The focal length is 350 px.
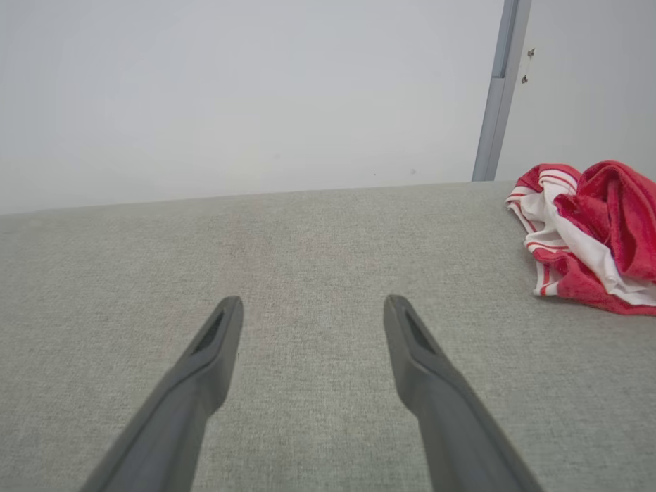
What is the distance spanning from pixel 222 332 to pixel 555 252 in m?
0.257

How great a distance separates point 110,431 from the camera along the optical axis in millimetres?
175

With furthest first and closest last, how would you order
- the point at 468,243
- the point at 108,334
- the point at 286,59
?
the point at 286,59 → the point at 468,243 → the point at 108,334

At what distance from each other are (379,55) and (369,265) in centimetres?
37.5

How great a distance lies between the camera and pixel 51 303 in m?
0.254

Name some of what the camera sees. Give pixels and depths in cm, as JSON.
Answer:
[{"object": "garment", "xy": [630, 240], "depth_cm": 23.3}]

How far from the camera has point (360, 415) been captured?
182 mm

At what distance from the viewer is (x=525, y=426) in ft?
0.578

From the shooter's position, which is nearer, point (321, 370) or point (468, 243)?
point (321, 370)

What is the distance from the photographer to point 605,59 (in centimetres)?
54.9

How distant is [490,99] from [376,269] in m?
0.468

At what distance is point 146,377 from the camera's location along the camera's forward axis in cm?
20.0

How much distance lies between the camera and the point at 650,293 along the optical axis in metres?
0.228

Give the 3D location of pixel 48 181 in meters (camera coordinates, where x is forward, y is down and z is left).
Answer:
(0.576, -0.112, 0.490)

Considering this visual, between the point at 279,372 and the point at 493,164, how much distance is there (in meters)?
0.595

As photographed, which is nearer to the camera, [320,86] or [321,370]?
[321,370]

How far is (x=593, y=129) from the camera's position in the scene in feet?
2.012

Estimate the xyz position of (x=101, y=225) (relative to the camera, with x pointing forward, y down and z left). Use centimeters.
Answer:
(36.0, -2.2, 24.3)
